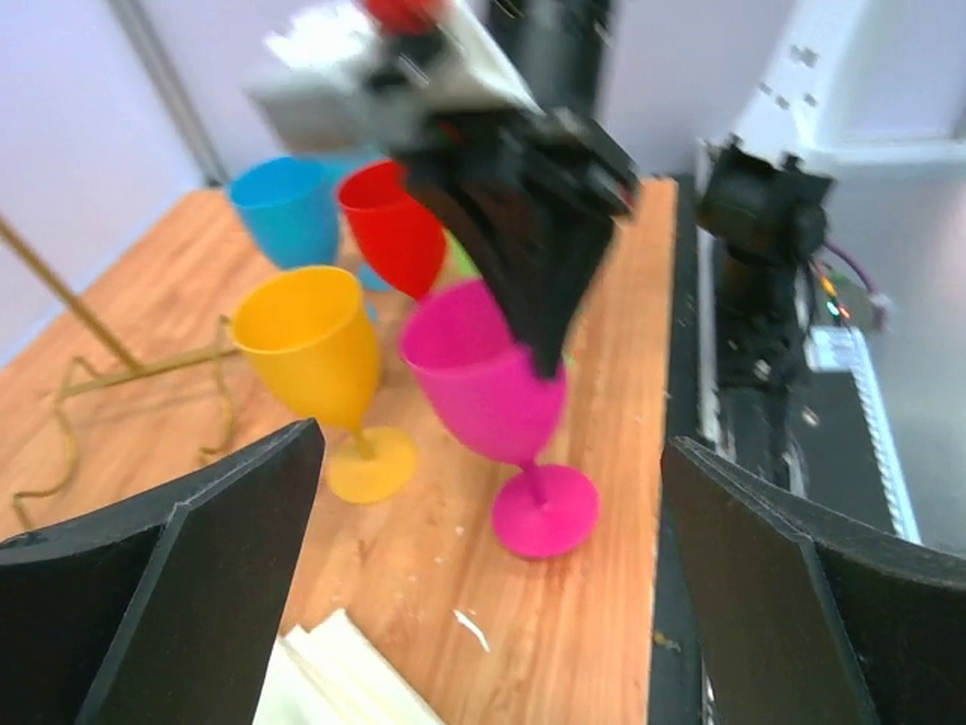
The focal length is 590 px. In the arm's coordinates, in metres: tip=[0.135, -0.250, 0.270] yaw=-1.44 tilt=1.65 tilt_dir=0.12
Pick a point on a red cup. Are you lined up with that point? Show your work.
Red cup: at (400, 237)
Spot straight below the gripper: (572, 720)
Error right in the picture ≈ -0.097 m
Error up in the picture ≈ 0.289 m
Picture right, in the arm's axes = (cos(yaw), sin(yaw)) = (cos(-1.44), sin(-1.44)) = (0.130, -0.991)
Picture up, in the arm's axes = (-sin(yaw), cos(yaw)) = (0.991, 0.130)
Move = error right × picture right + error up × picture up = -0.097 × (0.130, -0.991) + 0.289 × (0.991, 0.130) = (0.274, 0.134) m
Goal = tip + move = (0.135, -0.250) + (0.274, 0.134) = (0.409, -0.116) m
Distance to move = √(0.274² + 0.134²) = 0.305 m
Lined up (within 0.02 m)? 0.305 ≥ 0.02, so no
